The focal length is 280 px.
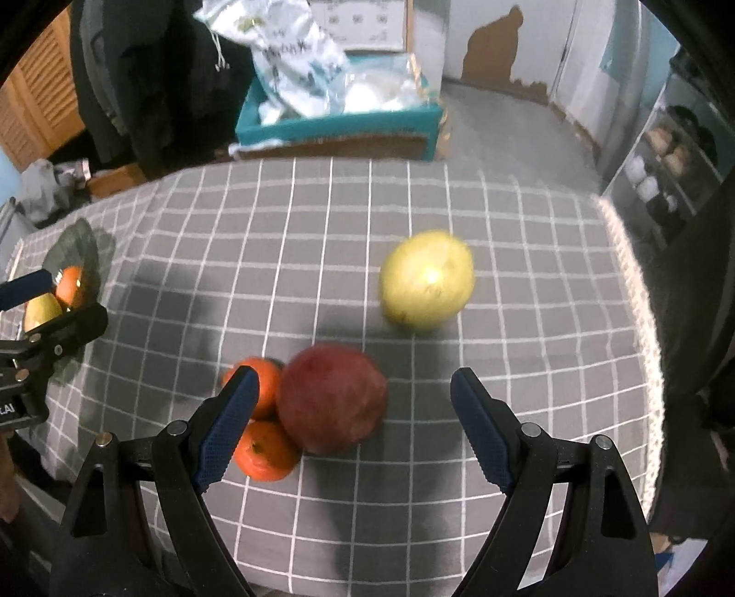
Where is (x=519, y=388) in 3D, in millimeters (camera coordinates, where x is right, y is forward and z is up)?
(136, 199, -76)

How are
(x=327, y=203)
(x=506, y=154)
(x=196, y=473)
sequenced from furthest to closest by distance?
(x=506, y=154), (x=327, y=203), (x=196, y=473)

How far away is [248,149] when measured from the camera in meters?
0.414

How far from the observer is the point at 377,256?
258 mm

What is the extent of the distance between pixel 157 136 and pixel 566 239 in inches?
29.59

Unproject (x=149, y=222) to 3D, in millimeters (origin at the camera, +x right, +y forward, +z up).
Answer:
(-247, 267, 89)

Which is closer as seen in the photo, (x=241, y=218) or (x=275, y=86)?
(x=241, y=218)

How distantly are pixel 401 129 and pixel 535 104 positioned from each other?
4.809 ft

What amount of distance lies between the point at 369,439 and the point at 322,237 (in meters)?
0.184

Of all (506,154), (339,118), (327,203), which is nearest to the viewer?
(327,203)

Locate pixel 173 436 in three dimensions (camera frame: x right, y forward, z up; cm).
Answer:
(-5.3, 6.3, -4.1)

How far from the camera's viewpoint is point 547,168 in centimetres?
84.9

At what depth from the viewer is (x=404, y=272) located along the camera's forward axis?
191mm

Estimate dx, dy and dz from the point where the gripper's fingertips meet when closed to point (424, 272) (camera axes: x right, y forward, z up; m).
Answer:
(0.044, 0.056, 0.053)

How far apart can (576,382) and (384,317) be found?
19.1 cm

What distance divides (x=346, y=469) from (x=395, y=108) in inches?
19.96

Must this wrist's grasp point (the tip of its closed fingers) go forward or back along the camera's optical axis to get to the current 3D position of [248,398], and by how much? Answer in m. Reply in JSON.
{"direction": "back", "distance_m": 0.031}

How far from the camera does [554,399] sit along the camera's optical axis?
0.189 m

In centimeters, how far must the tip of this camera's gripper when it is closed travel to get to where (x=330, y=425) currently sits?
3.8

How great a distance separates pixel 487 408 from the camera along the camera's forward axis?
8.1cm

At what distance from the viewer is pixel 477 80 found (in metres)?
1.117

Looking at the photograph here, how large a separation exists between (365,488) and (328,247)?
8.25 inches

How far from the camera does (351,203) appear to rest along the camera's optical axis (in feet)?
0.900

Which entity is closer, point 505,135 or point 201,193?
point 201,193

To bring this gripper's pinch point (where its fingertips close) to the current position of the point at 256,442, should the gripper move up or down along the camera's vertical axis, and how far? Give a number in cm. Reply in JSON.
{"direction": "down", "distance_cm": 5.7}

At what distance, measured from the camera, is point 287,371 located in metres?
0.162

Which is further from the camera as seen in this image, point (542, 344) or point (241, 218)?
point (241, 218)
